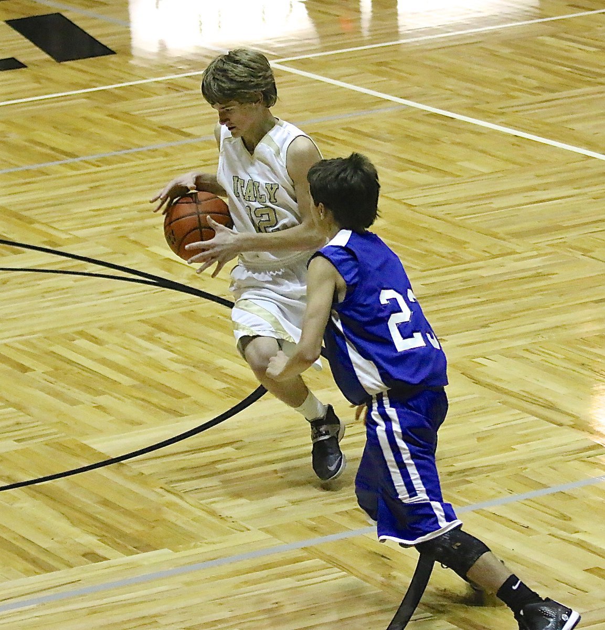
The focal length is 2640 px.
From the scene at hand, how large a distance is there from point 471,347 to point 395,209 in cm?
311

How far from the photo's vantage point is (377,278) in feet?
20.3

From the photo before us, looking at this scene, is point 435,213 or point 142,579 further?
point 435,213

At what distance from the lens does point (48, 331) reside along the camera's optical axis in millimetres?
10281

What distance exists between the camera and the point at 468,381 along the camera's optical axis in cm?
904

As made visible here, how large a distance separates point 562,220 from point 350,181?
6.10 metres

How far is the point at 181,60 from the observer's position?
19.1m

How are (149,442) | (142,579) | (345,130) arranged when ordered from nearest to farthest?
(142,579) → (149,442) → (345,130)

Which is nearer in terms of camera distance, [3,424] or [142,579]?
[142,579]

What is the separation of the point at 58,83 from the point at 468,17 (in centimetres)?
446

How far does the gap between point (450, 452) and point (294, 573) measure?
1.39 m

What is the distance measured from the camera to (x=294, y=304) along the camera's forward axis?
7.71 metres

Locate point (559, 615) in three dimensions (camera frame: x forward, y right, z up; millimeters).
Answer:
(5789, 564, -657)

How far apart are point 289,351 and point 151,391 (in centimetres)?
155

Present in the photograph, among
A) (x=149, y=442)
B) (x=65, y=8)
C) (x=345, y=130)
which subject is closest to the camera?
(x=149, y=442)

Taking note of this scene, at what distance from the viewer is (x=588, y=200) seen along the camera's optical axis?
12625 mm

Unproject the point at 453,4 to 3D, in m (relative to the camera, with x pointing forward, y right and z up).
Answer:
(22.20, 1.27, 2.60)

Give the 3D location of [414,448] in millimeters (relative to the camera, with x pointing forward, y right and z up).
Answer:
(6059, 258, -306)

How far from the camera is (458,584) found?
6602 millimetres

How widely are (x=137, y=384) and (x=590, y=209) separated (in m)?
3.75

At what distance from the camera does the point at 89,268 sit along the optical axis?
11.6m

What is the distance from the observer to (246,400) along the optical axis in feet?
29.4

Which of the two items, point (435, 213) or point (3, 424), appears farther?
point (435, 213)
